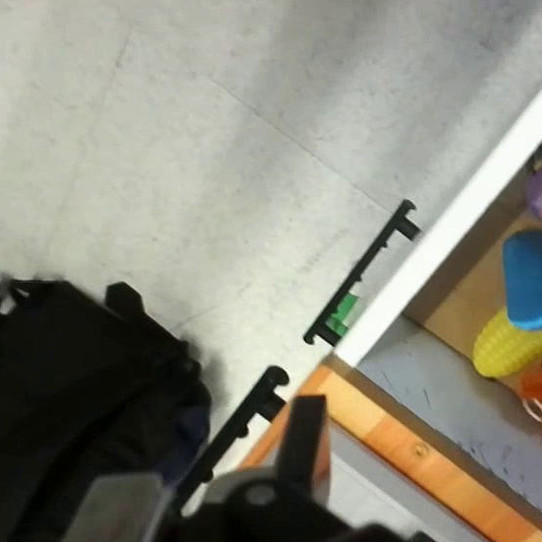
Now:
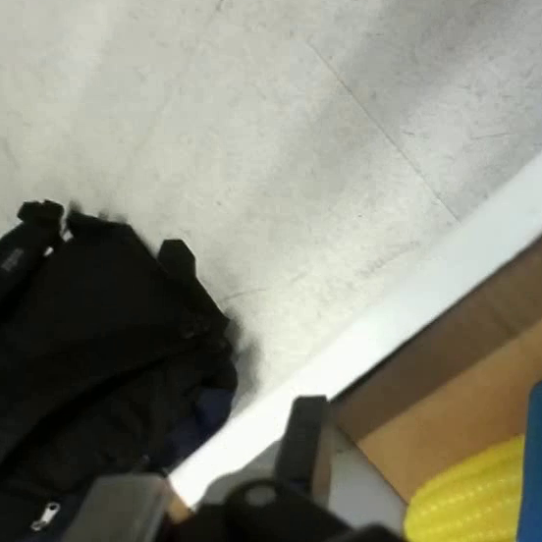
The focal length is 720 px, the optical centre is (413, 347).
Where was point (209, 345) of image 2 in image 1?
[178, 369]
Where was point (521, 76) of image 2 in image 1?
[405, 71]
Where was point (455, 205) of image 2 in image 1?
[371, 190]
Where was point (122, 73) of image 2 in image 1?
[32, 141]
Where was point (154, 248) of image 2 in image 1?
[98, 296]
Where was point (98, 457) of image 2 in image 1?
hidden
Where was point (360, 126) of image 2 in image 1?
[274, 141]
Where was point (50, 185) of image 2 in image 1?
out of view
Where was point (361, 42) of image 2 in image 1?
[260, 70]
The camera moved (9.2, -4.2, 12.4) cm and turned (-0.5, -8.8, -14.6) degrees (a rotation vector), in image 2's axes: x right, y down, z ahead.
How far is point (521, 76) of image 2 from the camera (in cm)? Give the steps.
Match in image 1: (405, 71)
Lens distortion: small
With the camera's turn undone = (405, 71) rotated by (0.5, 8.8, 14.6) degrees = (588, 80)
Parallax in x = 588 − 521 = 67 px
Pixels from centre = 588 − 413 = 175 px
Depth = (focal length × move right − pixels from centre × move ahead) / parallax = (720 × 9.2 − 175 × 12.4) / 67 = (6624 − 2170) / 67 = 4454 / 67 = 66.5 cm
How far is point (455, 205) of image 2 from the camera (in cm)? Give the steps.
Match in image 1: (371, 190)
Lens distortion: small
With the camera's turn undone = (371, 190) rotated by (0.5, 8.8, 14.6) degrees = (523, 191)
Parallax in x = 523 − 455 = 68 px
Pixels from centre = 523 − 413 = 110 px
Depth = (focal length × move right − pixels from centre × move ahead) / parallax = (720 × 9.2 − 110 × 12.4) / 68 = (6624 − 1364) / 68 = 5260 / 68 = 77.4 cm
